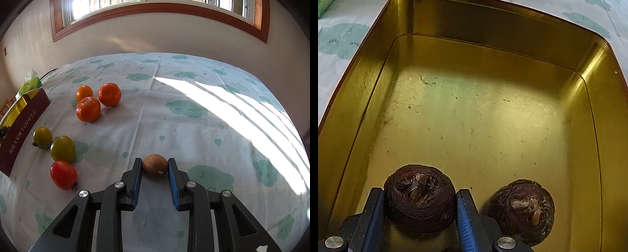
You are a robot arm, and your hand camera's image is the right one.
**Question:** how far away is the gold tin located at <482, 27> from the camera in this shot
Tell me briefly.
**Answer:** 0.187 m from the camera.

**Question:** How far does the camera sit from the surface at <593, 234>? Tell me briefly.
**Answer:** Roughly 0.146 m from the viewpoint.

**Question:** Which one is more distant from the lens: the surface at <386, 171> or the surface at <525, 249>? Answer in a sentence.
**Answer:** The more distant is the surface at <386, 171>.

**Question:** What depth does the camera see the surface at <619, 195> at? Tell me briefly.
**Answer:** 0.139 m.

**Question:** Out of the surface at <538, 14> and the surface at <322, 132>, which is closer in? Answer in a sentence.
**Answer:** The surface at <322, 132> is nearer the lens.

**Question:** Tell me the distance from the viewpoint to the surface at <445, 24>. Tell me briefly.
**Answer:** Estimated at 0.186 m.

